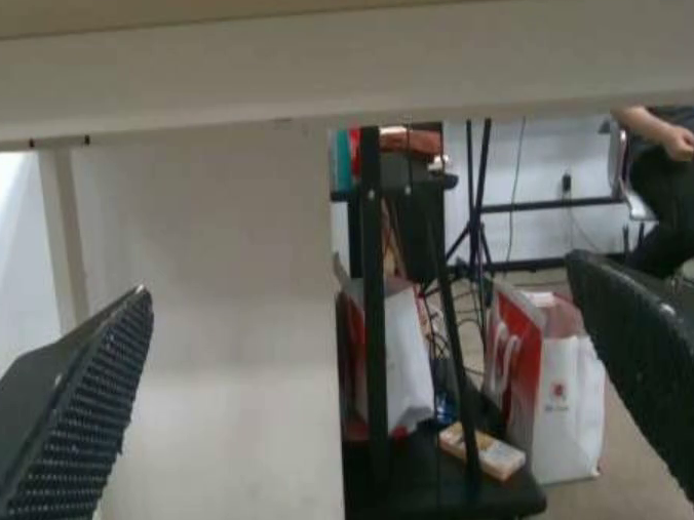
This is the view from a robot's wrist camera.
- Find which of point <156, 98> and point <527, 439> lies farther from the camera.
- Point <527, 439>.
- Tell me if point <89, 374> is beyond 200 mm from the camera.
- No.
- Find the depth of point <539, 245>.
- 3040 mm.
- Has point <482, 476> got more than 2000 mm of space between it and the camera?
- No.
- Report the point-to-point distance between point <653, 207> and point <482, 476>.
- 1234 mm.
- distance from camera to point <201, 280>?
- 871 mm.
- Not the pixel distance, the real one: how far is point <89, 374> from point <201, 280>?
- 809 mm.
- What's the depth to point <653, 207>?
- 1878 mm.
